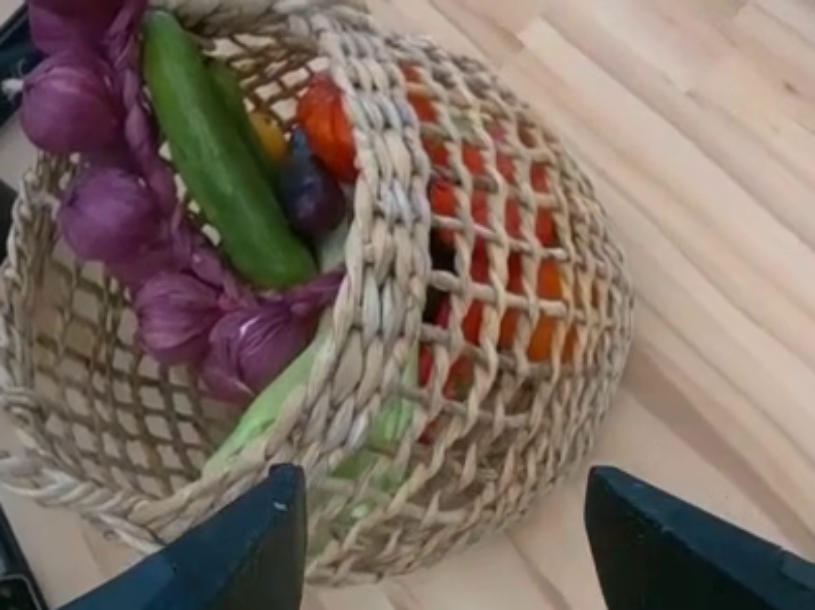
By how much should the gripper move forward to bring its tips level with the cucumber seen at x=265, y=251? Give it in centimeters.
Roughly 26.0 centimeters ahead of the tips.

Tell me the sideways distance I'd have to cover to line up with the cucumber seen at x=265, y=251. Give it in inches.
3.0 inches to the left, roughly.

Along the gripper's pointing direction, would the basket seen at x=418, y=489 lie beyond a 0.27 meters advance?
no

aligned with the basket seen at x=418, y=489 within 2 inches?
no

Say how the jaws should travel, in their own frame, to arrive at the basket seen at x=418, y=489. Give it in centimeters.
Shift 0.1 centimeters to the right, 8.4 centimeters down and 14.4 centimeters forward.

